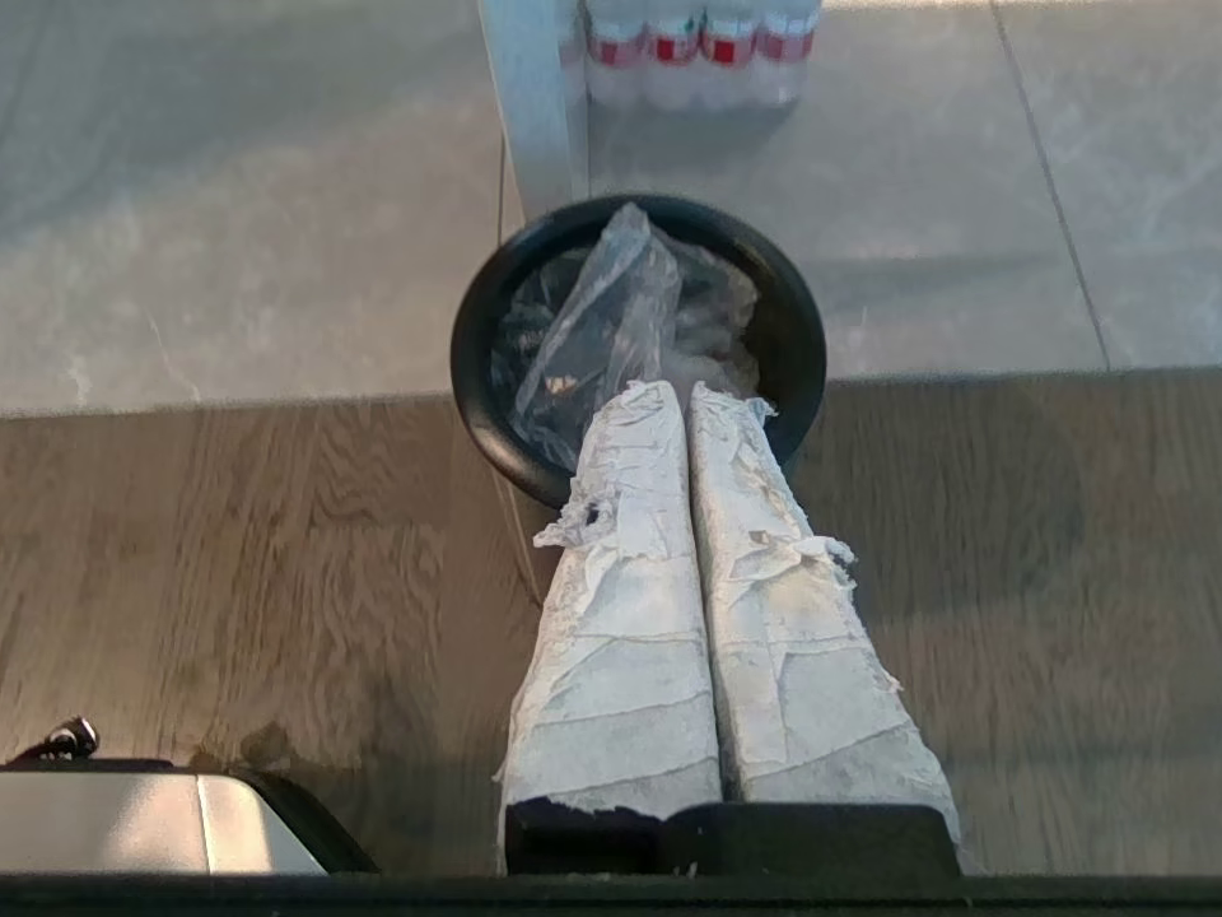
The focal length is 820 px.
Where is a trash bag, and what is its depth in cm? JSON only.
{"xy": [648, 322], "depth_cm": 43.6}
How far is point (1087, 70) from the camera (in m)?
0.983
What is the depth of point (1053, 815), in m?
0.670
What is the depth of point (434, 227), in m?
0.904
